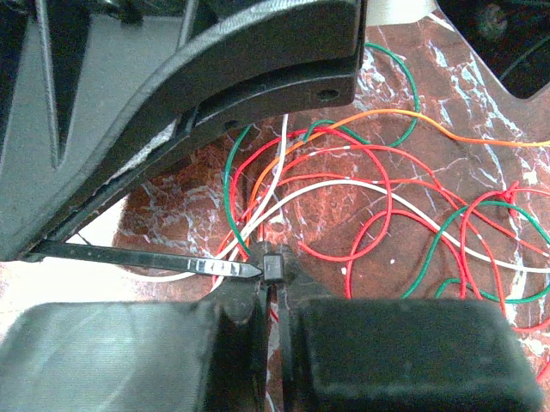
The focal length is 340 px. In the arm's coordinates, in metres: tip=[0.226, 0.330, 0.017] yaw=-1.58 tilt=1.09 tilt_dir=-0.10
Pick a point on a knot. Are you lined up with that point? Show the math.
Knot: at (509, 196)
Spot straight below the gripper: (262, 250)
Offset right in the image ≈ 0.133 m
Offset up in the image ≈ 0.030 m
Image right, in the arm's axes = (cos(yaw), sin(yaw)) = (cos(-1.58), sin(-1.58)) = (-0.009, -1.000)
Image up, in the arm's axes = (-sin(yaw), cos(yaw)) = (1.000, -0.009)
Move = offset right × image right + offset up × image up = 0.133 × (-0.009, -1.000) + 0.030 × (1.000, -0.009) = (0.029, -0.133) m
New position = tip + move = (0.226, 0.330) + (0.029, -0.133) = (0.255, 0.197) m
Distance to move = √(0.029² + (-0.133)²) = 0.136 m
Lined up (within 0.02 m)? 0.136 ≥ 0.02, so no
